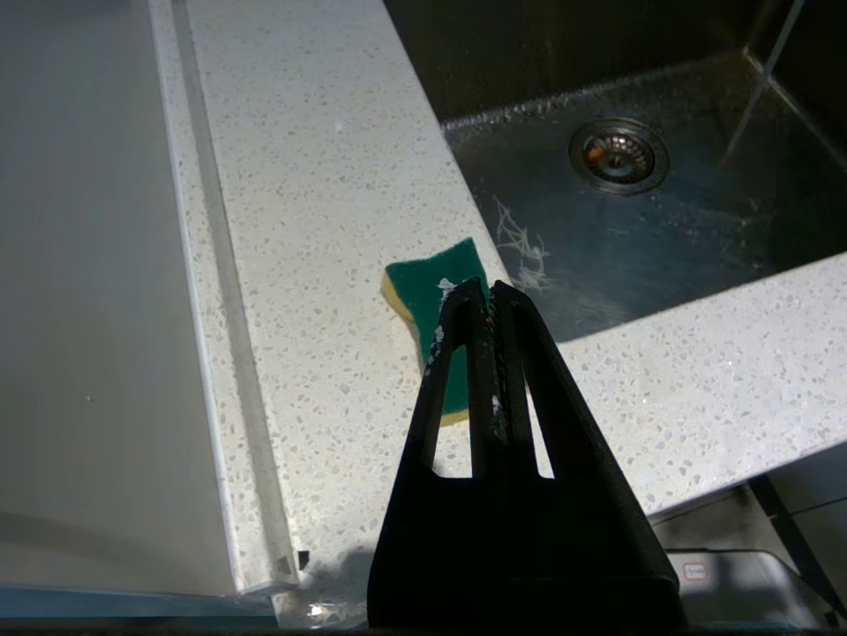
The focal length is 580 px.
Splitting the image down the middle and listing items per half, on which half's list, right or left, does the drain appear?
a. right
b. left
a
With y pointing up, when moving the mouse from the sponge to the drain, is the vertical offset negative or positive?
a. positive
b. negative
a
Would a robot that believes the drain is further left than the sponge in this view be mistaken?
a. yes
b. no
a
Viewing this photo on a small screen that starts at the top and scrolls down, which of the drain or the sponge comes into view last?
a. the sponge
b. the drain
a
